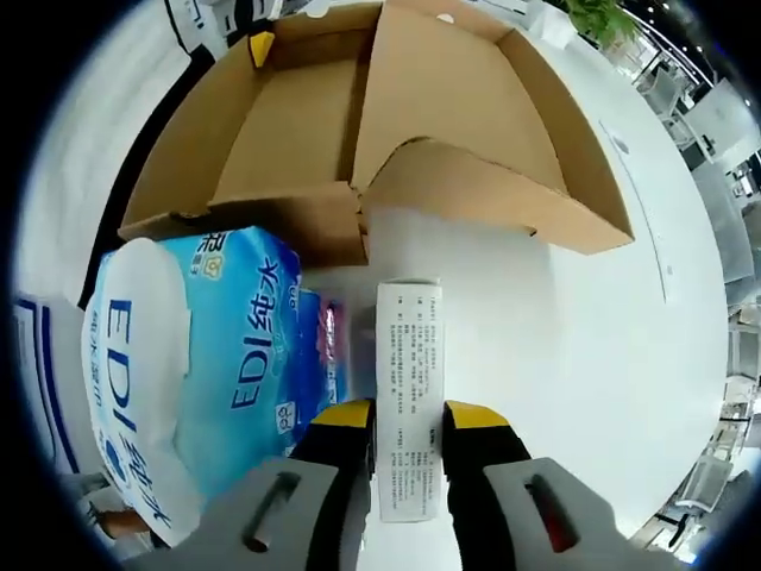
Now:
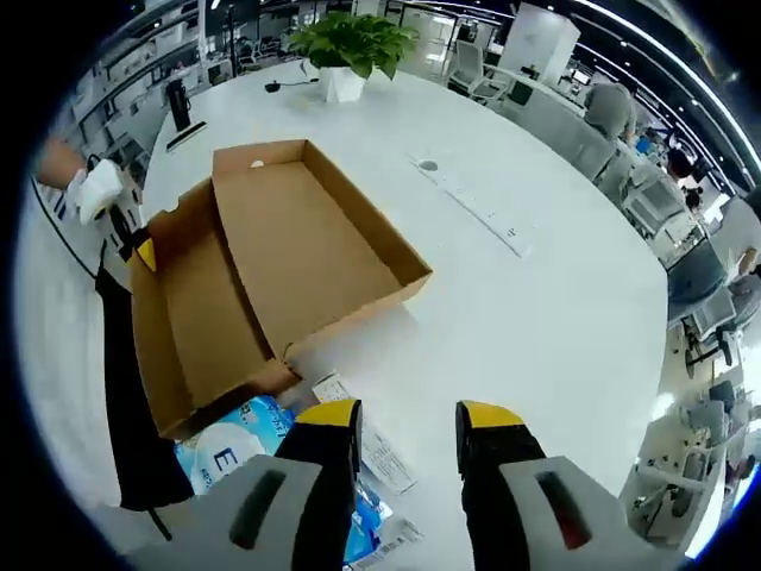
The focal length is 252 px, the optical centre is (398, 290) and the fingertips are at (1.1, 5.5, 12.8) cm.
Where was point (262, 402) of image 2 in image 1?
[260, 248]
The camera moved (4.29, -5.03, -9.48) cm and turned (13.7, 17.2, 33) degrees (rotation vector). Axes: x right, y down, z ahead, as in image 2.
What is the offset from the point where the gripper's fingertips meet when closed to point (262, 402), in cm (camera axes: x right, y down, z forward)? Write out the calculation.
Same point in image 1: (260, 248)
Lens distortion: too large to triangulate
Depth ≈ 14.2 cm
Right of the camera ≈ -9.4 cm
Down from the camera ≈ 7.7 cm
From the fingertips = (right, down, depth) - fingertips = (-9.4, 7.7, 14.2) - (1.1, 5.5, 12.8) = (-10.5, 2.2, 1.4) cm
Between the fingers? no
